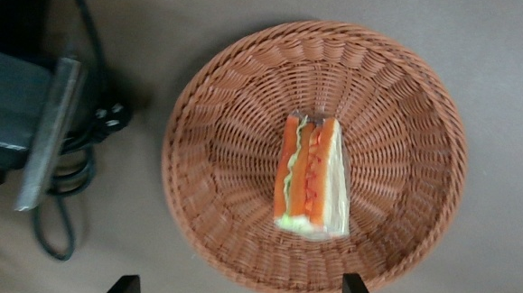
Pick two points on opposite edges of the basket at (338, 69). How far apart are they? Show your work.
Physical size ≈ 29.0 cm
Opposite edges: (166, 196), (461, 124)
Apparent size = √((461 − 166)² + (196 − 124)²) = 304 px
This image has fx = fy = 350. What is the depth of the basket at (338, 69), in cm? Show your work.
Depth = focal length × physical size ÷ apparent size = 350 × 29.0 ÷ 304 = 33.4 cm
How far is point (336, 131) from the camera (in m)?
0.321
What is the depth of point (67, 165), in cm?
38.7
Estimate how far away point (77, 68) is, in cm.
28.1
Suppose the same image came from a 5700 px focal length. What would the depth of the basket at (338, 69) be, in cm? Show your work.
Depth = focal length × physical size ÷ apparent size = 5700 × 29.0 ÷ 304 = 543.8 cm
